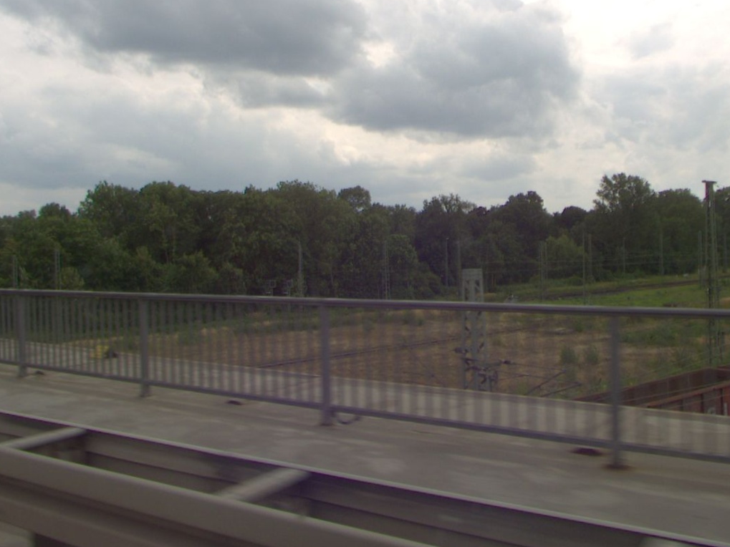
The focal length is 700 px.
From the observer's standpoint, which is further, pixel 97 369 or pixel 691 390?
pixel 691 390

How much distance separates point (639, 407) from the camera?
1105 inches

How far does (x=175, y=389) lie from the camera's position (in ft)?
24.0

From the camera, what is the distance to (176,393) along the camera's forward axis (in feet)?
23.4

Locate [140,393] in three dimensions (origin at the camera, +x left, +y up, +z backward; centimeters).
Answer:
(220, -114, -710)

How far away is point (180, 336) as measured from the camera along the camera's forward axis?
280 inches

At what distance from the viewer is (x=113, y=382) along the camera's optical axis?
25.6ft

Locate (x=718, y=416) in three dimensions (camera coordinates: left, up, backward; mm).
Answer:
(-16190, -6279, -31362)

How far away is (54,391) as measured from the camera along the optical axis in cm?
742

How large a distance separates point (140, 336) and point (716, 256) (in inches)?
2089

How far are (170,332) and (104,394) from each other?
3.07 ft

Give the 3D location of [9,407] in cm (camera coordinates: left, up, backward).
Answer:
(327, -118, -673)

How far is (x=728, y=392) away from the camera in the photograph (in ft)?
105

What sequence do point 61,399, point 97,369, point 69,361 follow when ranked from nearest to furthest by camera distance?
point 61,399 → point 97,369 → point 69,361

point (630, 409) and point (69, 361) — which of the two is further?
point (630, 409)

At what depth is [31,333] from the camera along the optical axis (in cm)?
863

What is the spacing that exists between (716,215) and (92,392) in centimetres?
5368

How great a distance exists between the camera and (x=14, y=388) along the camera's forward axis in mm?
7667

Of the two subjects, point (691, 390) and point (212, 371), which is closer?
point (212, 371)

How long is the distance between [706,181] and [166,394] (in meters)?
52.5

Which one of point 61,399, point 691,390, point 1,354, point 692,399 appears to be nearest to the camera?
point 61,399

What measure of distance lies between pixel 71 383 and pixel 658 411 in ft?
86.8

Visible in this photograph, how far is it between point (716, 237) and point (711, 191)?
11.1 feet
